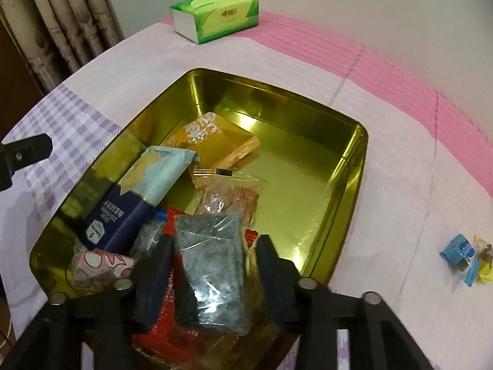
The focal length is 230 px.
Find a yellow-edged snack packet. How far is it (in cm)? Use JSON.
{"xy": [220, 143], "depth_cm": 18.8}
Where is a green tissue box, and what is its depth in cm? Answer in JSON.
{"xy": [214, 16], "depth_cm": 29.7}
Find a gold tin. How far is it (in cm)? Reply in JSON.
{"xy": [309, 158], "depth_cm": 19.6}
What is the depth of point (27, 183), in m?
0.22
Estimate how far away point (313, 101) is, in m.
0.17
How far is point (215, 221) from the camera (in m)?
0.11
